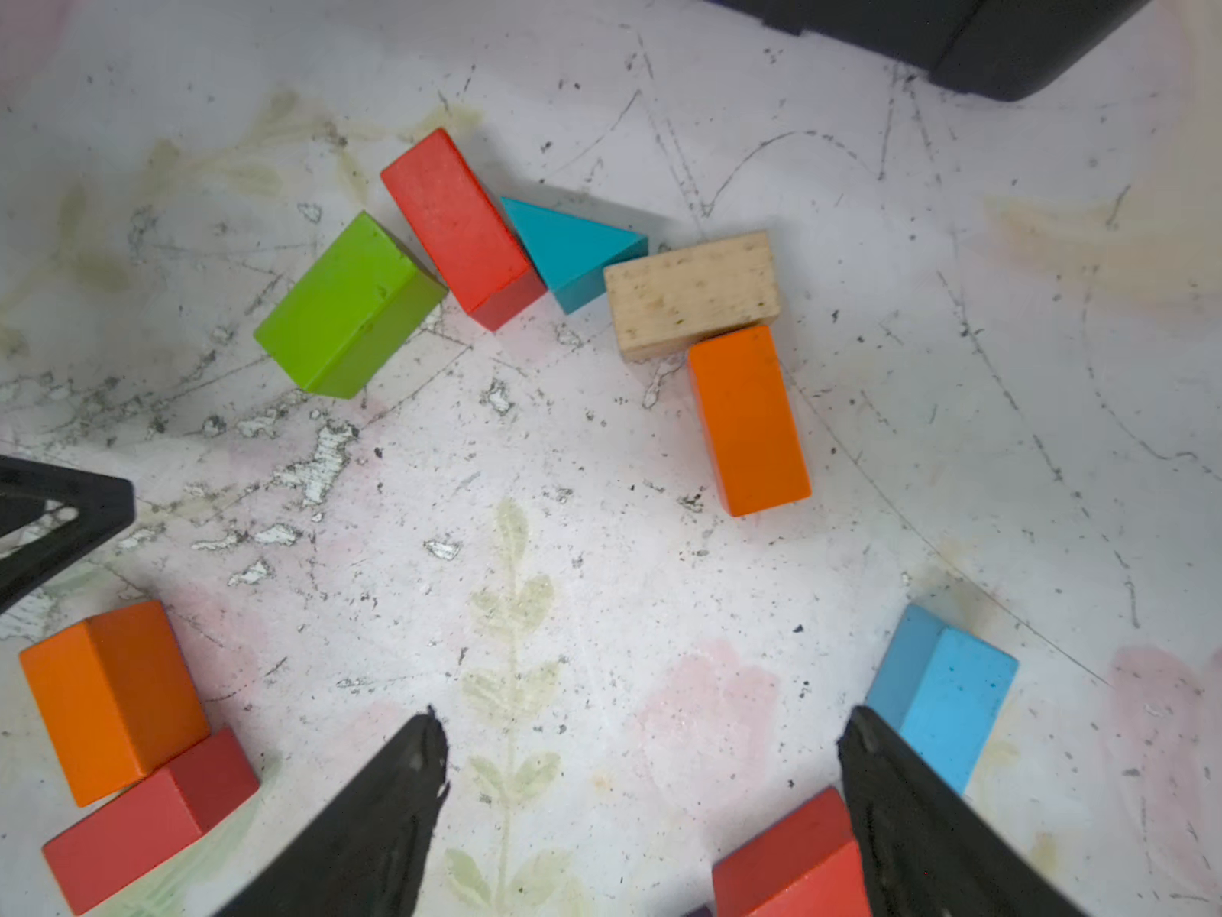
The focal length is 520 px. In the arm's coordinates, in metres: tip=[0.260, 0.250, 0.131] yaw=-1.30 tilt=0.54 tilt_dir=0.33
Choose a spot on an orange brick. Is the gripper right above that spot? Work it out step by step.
Orange brick: at (748, 421)
Spot straight below the gripper: (647, 607)
Offset right in the picture ~ 0.034 m
Offset up in the picture ~ 0.067 m
Picture right, in the arm's axes = (cos(yaw), sin(yaw)) = (cos(-1.30), sin(-1.30)) = (0.267, -0.964)
Picture up, in the arm's axes = (-sin(yaw), cos(yaw)) = (0.964, 0.267)
Move = offset right * picture right + offset up * picture up = 0.034 * (0.267, -0.964) + 0.067 * (0.964, 0.267) = (0.074, -0.015) m
Target = tip + move = (0.260, 0.250) + (0.074, -0.015) = (0.334, 0.235) m
Distance to move = sqrt(0.074**2 + (-0.015)**2) = 0.076 m
Lined up (within 0.02 m)? 0.076 >= 0.02, so no
